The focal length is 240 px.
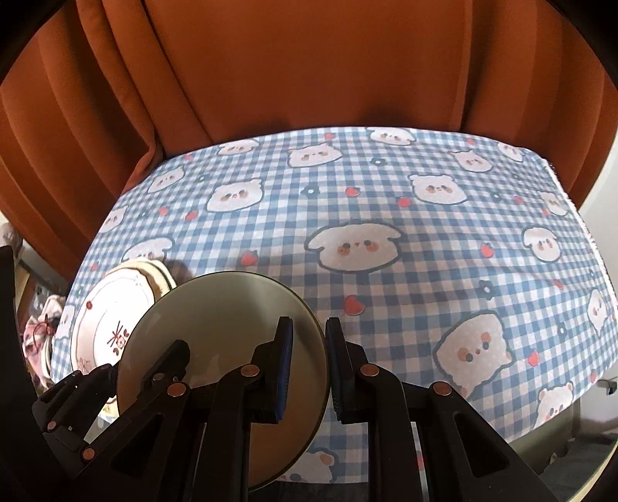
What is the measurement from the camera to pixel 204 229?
0.34 meters

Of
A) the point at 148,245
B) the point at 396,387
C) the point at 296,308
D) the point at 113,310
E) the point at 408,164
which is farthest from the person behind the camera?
the point at 408,164

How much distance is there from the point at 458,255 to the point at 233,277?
0.27 metres

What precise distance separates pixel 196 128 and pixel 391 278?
51.9 cm

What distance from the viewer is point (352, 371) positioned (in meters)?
0.08

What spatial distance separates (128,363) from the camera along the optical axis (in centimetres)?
10.7

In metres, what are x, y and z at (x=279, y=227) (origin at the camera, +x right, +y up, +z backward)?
(-0.038, 0.051, -0.319)

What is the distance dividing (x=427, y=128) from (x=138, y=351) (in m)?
0.63

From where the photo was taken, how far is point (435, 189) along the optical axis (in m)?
0.33

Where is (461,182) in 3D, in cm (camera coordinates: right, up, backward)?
(27.5, 14.8, -34.2)

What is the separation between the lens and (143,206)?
40.8cm

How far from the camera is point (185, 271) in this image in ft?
0.97

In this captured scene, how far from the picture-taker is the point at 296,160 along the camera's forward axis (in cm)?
41.2

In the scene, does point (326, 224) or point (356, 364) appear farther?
point (326, 224)

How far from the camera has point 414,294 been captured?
24.5cm

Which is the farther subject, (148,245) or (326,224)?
(148,245)

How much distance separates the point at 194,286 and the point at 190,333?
0.106 feet
